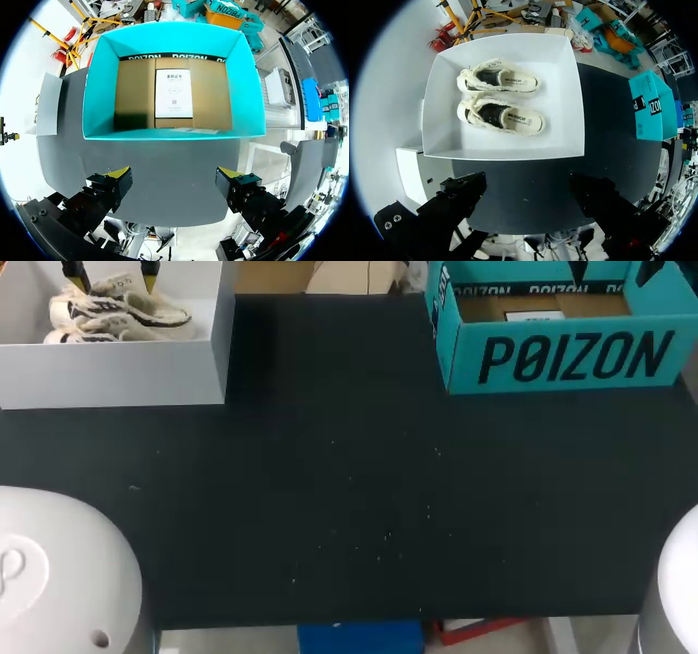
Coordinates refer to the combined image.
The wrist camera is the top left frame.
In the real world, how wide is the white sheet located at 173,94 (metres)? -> Looks like 0.112 m.
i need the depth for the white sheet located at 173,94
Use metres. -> That's 0.345 m.
